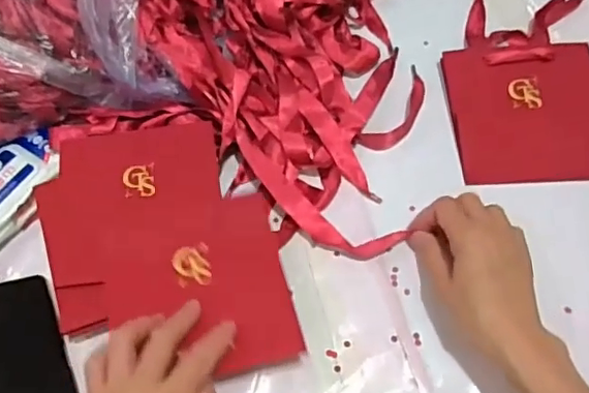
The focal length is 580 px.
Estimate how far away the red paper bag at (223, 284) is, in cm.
45.4
